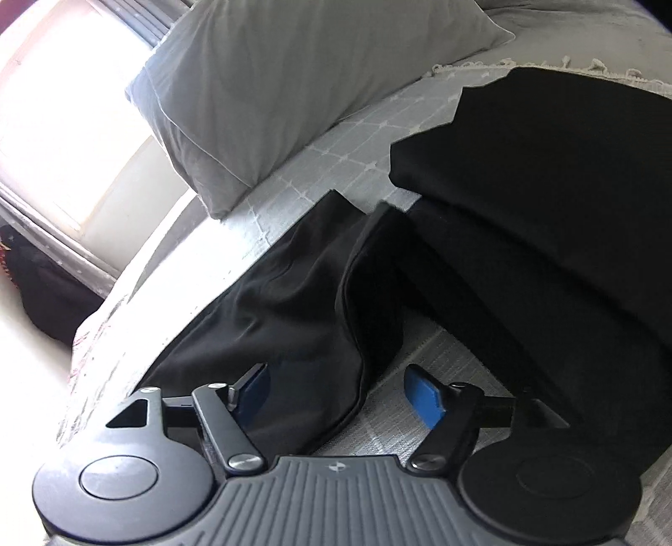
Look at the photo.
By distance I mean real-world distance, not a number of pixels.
I want to know how far the spot at pixel (94, 185) is from the spot at pixel (296, 272). Just about 2.638 metres.
What is the distance between the camera and the spot at pixel (246, 342)? The camera is 0.255 metres from the spot at pixel (246, 342).
Figure out whether the spot at pixel (296, 272) or the spot at pixel (161, 112) is nearer the camera. The spot at pixel (296, 272) is closer.
Depth estimate for the spot at pixel (517, 61), please. Somewhere near 0.284 metres.
How much further from the lens than the spot at pixel (106, 362) is the spot at pixel (94, 185)? My estimate is 1.180 metres.
Tell me the distance between the spot at pixel (517, 61) and the spot at pixel (161, 112). About 0.577 metres apart.
distance camera the spot at pixel (376, 68) About 0.399 metres from the camera.
